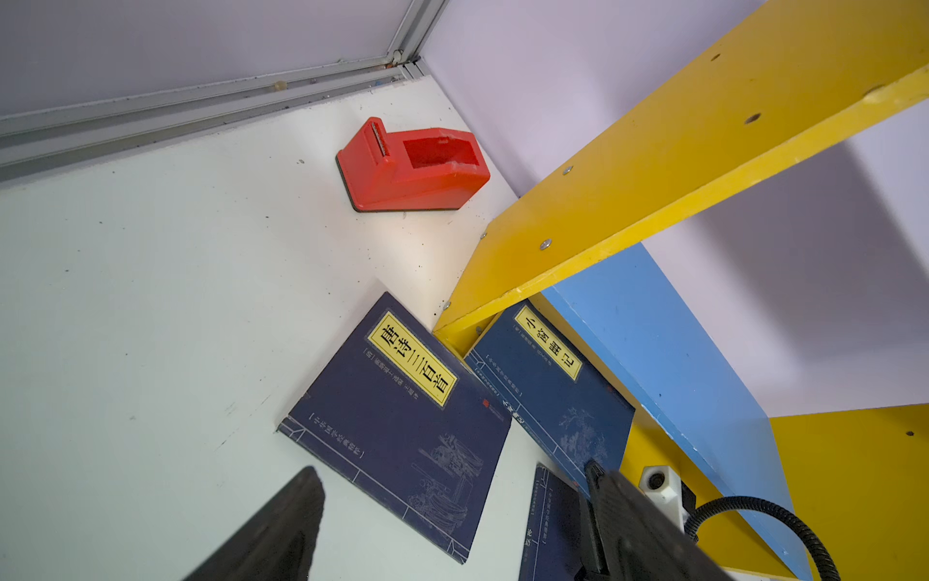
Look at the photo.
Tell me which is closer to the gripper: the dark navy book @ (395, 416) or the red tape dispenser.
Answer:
dark navy book
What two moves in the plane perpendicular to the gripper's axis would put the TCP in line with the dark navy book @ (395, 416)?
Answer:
56 mm to the left, 127 mm down
